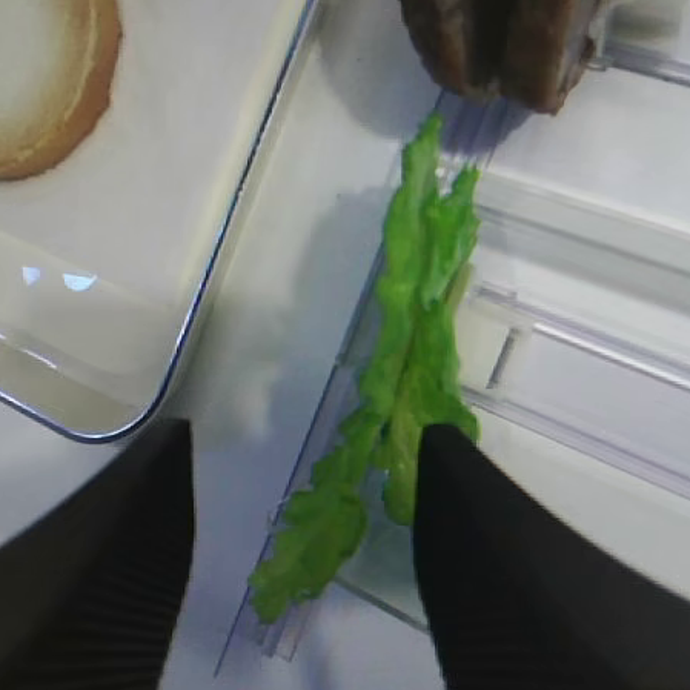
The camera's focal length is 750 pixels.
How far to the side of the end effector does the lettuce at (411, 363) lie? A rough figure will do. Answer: Right by 2 centimetres
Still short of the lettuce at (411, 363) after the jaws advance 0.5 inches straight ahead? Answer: Yep
